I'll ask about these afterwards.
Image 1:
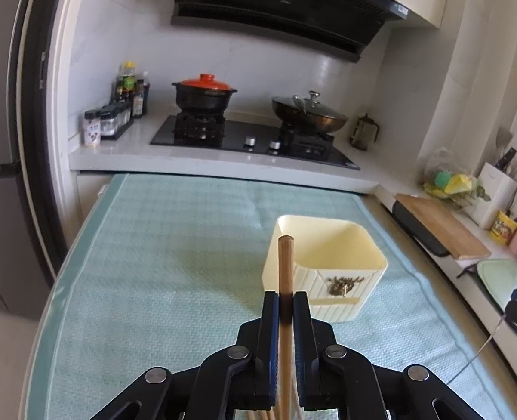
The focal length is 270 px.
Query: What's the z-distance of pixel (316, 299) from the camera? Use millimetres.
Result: 361
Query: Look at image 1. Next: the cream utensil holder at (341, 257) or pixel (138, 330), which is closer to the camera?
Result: pixel (138, 330)
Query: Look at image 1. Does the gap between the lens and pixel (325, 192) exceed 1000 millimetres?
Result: no
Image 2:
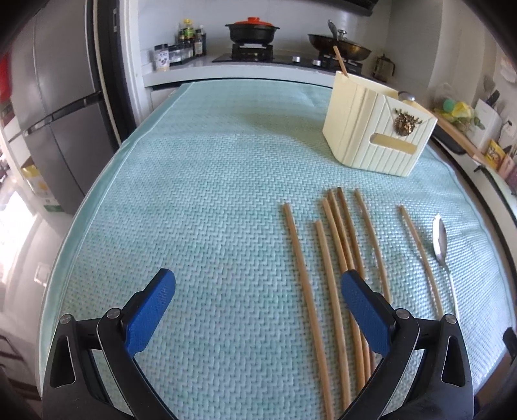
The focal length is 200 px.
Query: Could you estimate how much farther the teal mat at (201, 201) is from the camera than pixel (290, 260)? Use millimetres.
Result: 40
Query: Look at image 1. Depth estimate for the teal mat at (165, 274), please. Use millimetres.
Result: 434
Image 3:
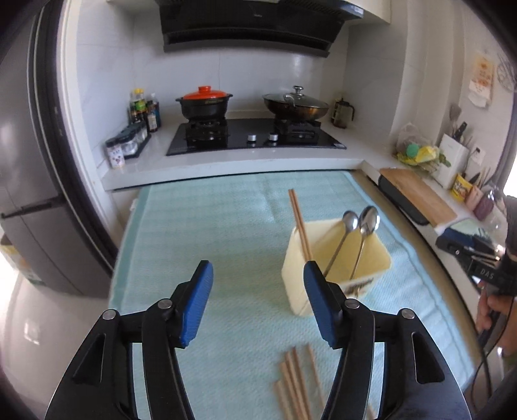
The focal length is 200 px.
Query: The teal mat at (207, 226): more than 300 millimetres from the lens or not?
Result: yes
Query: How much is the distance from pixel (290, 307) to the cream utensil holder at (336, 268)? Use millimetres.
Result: 136
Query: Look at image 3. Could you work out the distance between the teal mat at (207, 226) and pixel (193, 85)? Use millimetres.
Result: 863
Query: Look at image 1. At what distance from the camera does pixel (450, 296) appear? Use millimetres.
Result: 505
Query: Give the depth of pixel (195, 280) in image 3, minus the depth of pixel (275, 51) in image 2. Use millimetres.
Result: -792
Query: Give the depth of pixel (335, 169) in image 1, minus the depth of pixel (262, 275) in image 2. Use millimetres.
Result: 738
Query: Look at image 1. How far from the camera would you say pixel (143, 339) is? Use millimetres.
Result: 319
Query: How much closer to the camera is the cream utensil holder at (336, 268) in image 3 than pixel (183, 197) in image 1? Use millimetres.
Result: 259
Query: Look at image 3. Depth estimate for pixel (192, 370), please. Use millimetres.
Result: 242
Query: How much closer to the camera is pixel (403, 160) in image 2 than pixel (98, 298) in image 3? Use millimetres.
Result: 663
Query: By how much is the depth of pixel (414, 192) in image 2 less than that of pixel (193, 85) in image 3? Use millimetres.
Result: 626
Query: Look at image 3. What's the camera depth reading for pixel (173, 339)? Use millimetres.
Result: 61
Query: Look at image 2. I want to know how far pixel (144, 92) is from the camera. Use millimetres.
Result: 550
